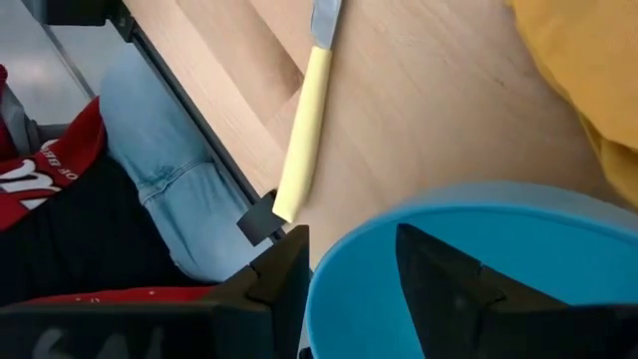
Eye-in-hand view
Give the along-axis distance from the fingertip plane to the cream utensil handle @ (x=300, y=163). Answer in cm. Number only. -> 9.7
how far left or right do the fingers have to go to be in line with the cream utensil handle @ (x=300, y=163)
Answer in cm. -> 2.3 left
